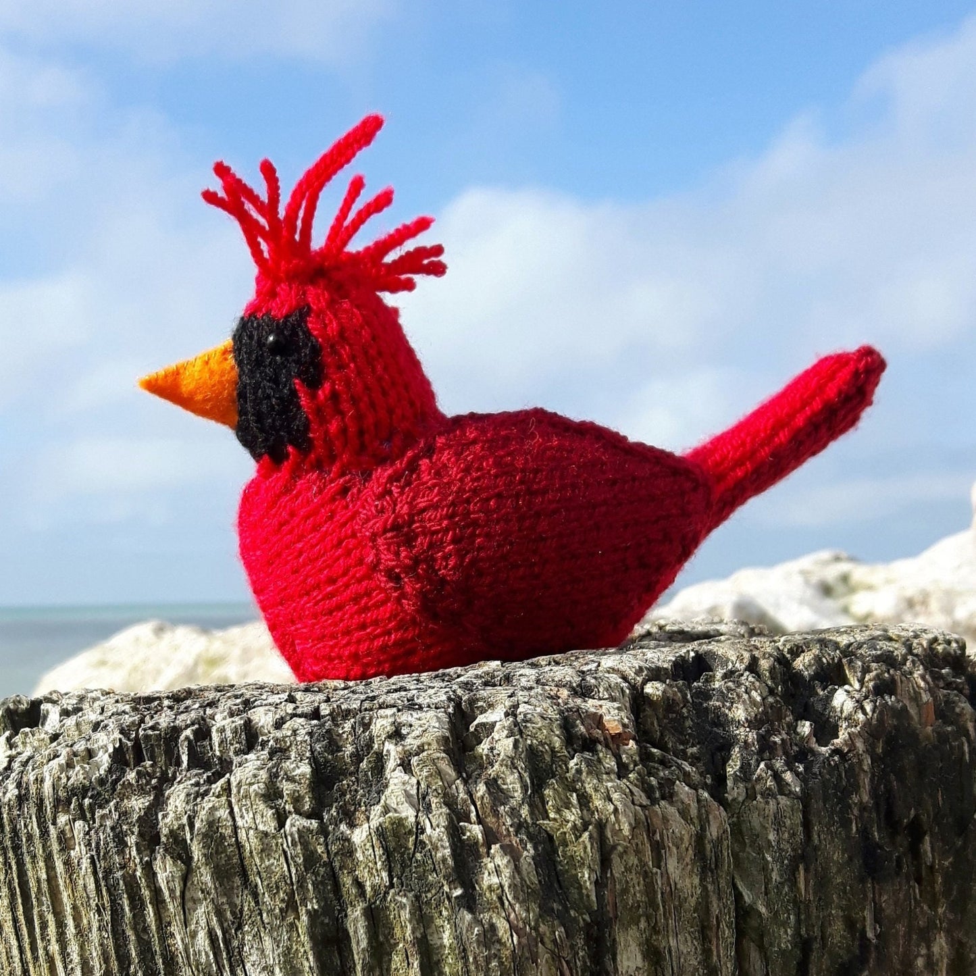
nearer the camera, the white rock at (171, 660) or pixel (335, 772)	pixel (335, 772)
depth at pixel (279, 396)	6.0 ft
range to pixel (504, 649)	6.0 ft
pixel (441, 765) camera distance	4.9 ft
